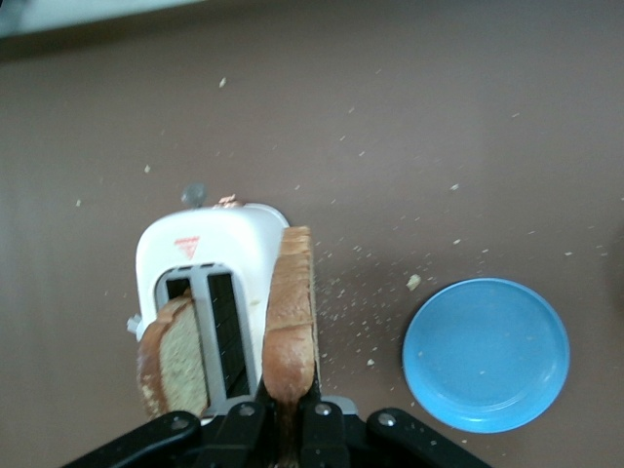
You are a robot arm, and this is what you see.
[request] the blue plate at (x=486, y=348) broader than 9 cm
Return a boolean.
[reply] True
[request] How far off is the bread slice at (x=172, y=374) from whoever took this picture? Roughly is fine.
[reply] Around 30 cm.
